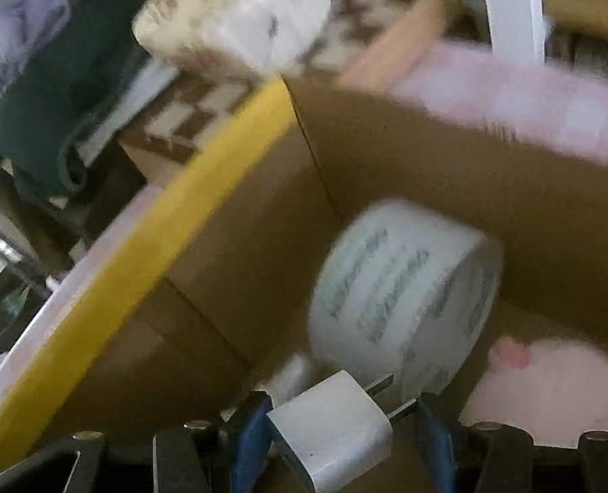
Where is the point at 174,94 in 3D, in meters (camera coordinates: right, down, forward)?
(-0.105, -0.123, 0.385)

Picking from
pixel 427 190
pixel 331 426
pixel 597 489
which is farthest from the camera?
pixel 427 190

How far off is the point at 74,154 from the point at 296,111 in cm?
26.2

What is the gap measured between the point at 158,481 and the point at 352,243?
12.7cm

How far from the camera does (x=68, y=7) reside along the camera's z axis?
44.6cm

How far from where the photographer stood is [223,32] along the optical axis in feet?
0.99

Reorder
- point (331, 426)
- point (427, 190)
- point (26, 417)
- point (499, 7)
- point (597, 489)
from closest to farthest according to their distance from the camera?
point (597, 489) → point (331, 426) → point (26, 417) → point (427, 190) → point (499, 7)

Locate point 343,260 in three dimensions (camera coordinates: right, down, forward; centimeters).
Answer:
(1.4, 0.5, 18.4)

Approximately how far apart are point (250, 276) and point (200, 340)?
0.04 m

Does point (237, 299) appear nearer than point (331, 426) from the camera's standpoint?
No

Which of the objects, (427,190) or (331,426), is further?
(427,190)

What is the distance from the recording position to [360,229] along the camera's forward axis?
189mm

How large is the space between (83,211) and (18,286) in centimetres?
98.0

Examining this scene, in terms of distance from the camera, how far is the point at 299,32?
1.117ft

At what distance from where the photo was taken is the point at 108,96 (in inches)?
16.07

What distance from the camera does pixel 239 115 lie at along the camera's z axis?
20.4cm

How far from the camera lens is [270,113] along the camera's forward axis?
0.699ft

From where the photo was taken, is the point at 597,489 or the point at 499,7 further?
the point at 499,7

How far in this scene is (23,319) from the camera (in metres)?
1.10

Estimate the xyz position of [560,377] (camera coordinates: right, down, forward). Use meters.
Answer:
(0.080, 0.041, 0.141)

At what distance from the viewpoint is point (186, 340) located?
0.22 metres

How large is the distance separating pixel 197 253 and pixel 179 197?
0.087 ft

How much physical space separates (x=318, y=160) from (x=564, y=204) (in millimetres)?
120
